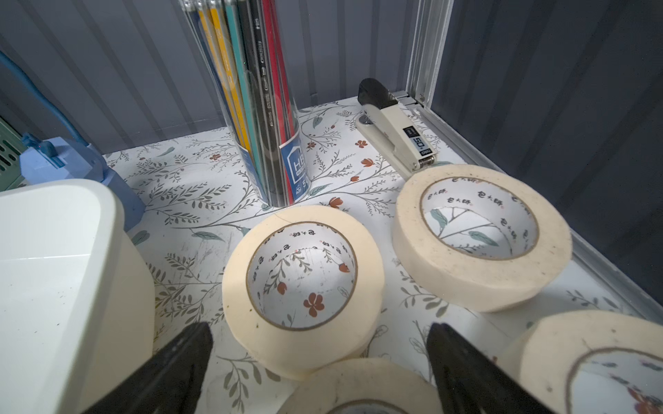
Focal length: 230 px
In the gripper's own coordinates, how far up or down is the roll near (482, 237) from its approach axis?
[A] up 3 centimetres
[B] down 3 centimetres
[B] down 3 centimetres
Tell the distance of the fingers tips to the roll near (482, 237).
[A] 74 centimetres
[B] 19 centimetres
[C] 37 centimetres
[B] 19 centimetres
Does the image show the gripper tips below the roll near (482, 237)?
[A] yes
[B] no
[A] yes
